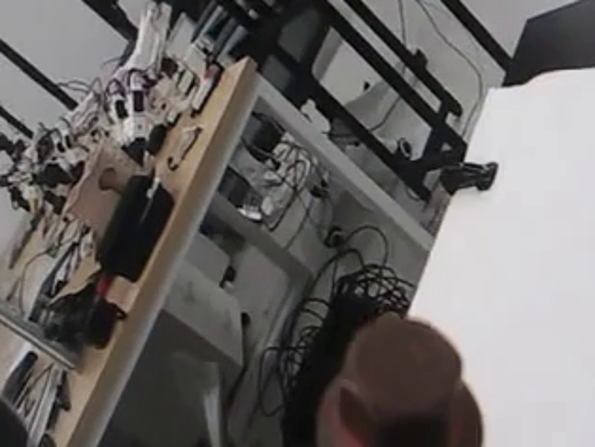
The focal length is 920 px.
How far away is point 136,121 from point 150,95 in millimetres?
73

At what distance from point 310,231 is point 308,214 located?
0.031 m

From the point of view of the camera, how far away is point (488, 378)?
0.606 metres

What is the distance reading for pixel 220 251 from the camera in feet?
5.242

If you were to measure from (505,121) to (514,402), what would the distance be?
0.826 ft

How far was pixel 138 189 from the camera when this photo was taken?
1.195 m

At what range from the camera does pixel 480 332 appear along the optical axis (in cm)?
63.8

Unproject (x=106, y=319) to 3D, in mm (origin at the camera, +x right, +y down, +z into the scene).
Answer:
(-229, 117, 1170)

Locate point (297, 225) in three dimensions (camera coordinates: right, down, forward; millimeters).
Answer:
(0, 3, 1630)

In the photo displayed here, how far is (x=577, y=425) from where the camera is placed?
1.689ft

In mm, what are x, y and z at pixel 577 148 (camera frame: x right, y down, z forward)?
(194, -53, 632)

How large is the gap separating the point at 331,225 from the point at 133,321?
1.799ft

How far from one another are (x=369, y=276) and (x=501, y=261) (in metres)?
0.795

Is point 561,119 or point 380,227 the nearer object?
point 561,119

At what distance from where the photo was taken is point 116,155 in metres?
1.289

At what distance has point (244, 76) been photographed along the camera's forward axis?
1344 millimetres

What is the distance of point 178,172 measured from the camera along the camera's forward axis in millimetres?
1290

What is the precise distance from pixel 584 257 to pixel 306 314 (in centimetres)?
96.6

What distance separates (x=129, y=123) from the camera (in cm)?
136.7
